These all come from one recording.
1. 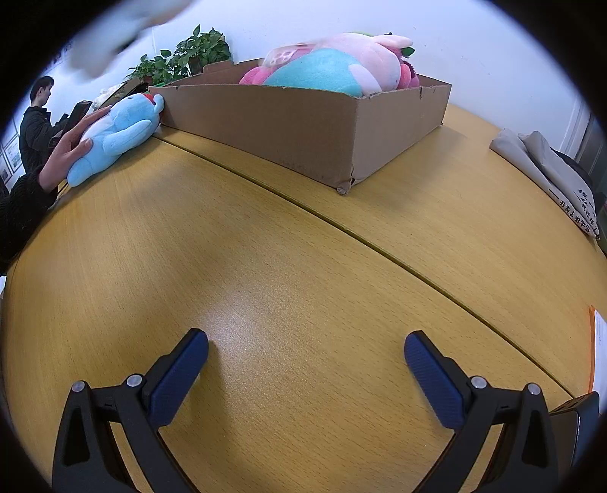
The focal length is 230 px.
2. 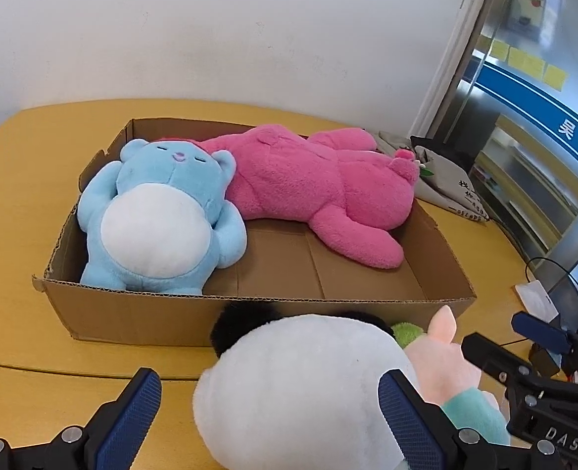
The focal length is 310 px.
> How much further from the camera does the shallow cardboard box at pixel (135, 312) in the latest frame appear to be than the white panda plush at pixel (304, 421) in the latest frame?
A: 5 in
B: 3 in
B
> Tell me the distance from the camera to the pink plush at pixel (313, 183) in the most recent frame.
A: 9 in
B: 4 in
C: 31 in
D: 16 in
D
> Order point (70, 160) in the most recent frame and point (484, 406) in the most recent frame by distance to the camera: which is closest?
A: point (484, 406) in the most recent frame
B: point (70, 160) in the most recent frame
A
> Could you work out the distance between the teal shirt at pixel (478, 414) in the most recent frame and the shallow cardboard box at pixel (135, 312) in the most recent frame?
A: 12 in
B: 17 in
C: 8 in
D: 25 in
A
